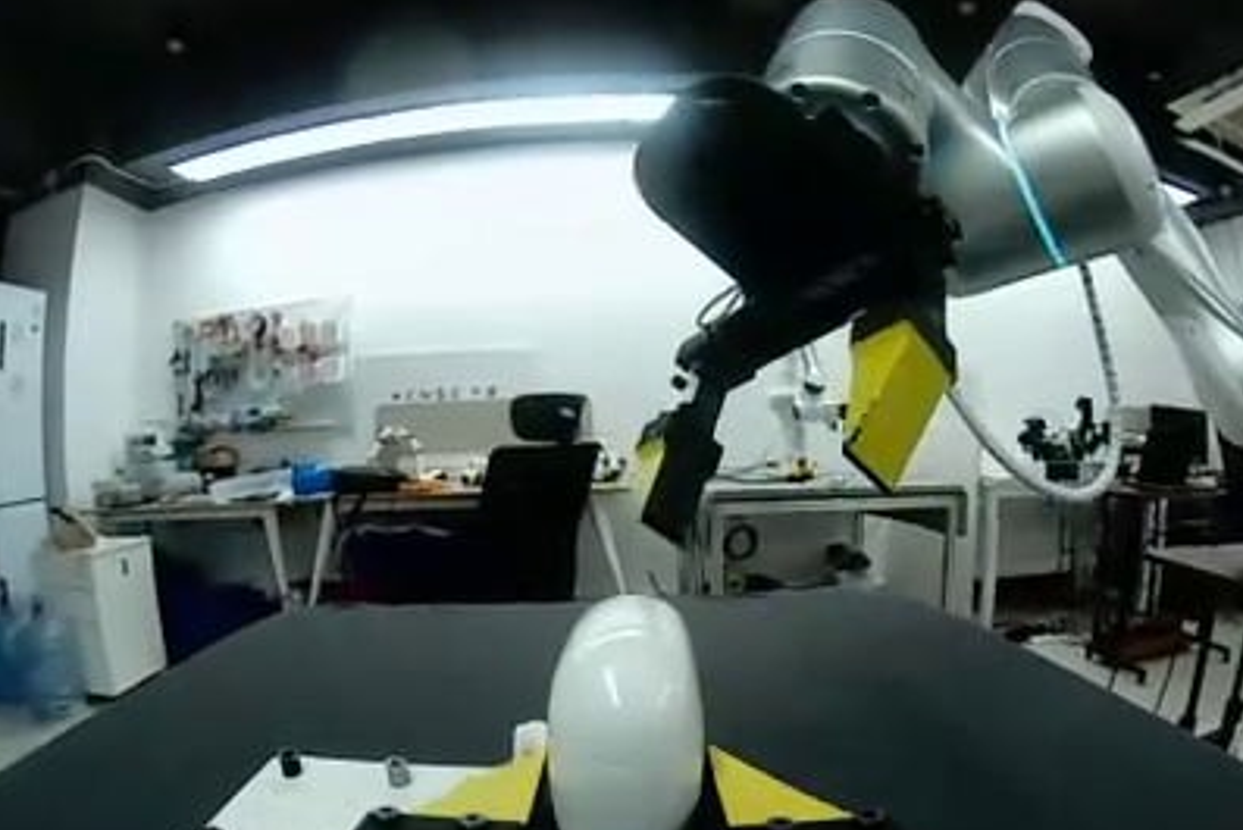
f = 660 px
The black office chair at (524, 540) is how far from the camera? 2098 mm.
